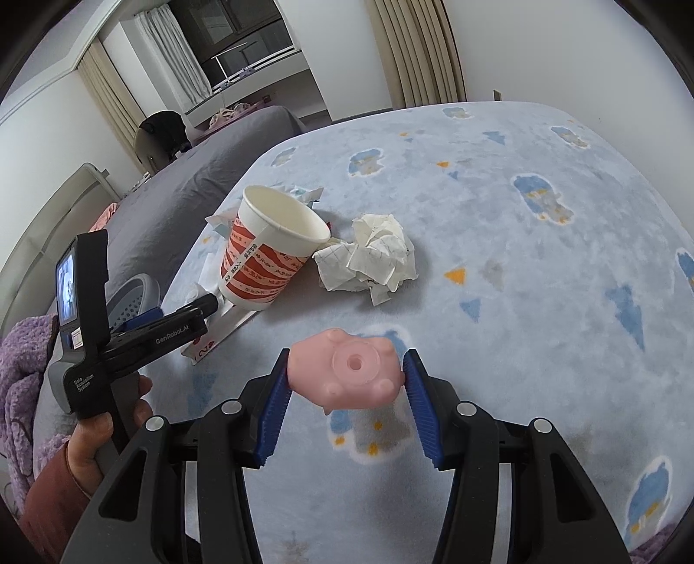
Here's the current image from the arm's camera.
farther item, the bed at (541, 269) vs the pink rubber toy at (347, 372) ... the bed
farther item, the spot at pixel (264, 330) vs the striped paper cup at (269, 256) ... the spot at pixel (264, 330)
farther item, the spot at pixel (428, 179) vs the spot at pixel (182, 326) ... the spot at pixel (428, 179)
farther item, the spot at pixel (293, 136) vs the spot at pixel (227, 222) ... the spot at pixel (293, 136)
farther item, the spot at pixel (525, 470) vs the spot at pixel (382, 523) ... the spot at pixel (382, 523)
